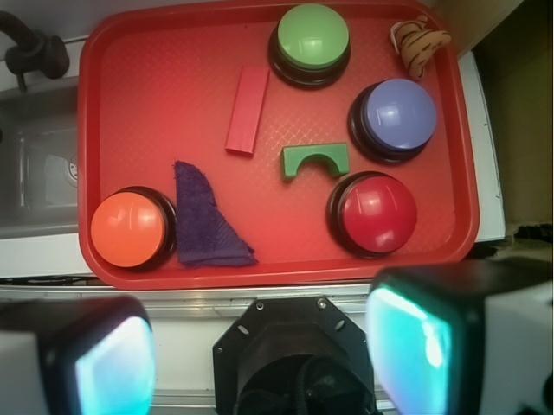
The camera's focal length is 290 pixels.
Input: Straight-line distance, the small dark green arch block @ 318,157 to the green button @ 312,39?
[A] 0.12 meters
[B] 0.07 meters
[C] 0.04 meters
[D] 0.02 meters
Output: A
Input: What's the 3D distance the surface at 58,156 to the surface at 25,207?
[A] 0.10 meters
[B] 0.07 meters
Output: B
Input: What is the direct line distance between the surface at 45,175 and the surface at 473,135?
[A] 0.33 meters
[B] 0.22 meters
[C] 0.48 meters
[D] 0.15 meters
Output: C
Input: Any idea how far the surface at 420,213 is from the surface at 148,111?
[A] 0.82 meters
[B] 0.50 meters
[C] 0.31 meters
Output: C
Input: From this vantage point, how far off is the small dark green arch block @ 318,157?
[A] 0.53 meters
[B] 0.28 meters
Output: B
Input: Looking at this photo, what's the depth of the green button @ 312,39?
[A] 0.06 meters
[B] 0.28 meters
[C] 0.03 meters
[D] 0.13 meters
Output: B
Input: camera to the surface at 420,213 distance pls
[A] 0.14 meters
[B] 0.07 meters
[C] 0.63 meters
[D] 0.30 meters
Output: D
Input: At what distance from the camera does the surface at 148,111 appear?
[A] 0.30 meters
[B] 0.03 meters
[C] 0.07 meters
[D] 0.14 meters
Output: A
